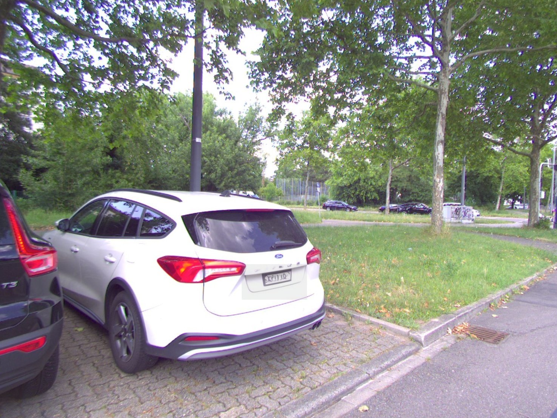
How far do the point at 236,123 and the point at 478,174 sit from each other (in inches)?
2151

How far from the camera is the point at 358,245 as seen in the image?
9867 mm

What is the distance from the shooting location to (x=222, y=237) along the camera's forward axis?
286 centimetres

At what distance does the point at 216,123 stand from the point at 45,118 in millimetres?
14713

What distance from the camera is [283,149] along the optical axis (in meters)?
45.0

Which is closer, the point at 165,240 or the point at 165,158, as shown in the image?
the point at 165,240

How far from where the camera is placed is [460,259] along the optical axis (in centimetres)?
796

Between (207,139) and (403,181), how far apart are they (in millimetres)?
43606

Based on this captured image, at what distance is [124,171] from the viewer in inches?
891

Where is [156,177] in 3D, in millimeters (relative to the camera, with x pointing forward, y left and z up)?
(22988, 7465, 1846)

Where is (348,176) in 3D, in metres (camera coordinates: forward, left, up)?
(64.32, -11.99, 5.35)

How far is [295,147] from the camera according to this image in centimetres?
4468

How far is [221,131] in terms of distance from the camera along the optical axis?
2823 centimetres

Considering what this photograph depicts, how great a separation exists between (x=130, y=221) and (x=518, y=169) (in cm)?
6072

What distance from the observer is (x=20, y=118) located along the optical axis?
2228 centimetres

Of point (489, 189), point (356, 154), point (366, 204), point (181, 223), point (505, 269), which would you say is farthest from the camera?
point (489, 189)

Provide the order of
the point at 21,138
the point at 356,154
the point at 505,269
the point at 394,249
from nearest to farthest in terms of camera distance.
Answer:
the point at 505,269 < the point at 394,249 < the point at 21,138 < the point at 356,154

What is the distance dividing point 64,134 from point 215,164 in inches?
449

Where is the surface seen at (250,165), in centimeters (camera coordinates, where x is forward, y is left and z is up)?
(2902, 218, 324)

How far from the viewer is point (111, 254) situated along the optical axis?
342 cm

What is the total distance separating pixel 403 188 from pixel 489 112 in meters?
48.2

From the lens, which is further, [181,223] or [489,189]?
[489,189]

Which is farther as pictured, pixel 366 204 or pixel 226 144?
pixel 366 204
